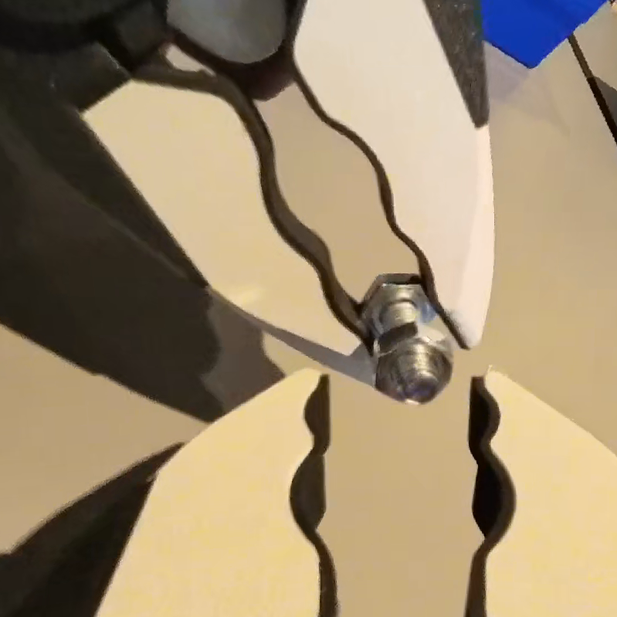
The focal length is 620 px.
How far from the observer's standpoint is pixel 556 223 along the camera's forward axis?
1.368ft

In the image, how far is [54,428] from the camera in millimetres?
181

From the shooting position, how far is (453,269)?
0.144m

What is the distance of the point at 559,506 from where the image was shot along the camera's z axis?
0.080 metres

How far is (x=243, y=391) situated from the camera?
21.8 cm

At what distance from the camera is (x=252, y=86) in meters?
0.181

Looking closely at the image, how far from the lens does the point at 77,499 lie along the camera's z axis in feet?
0.564

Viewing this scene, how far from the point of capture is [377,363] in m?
0.133

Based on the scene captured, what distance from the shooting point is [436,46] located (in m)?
0.128
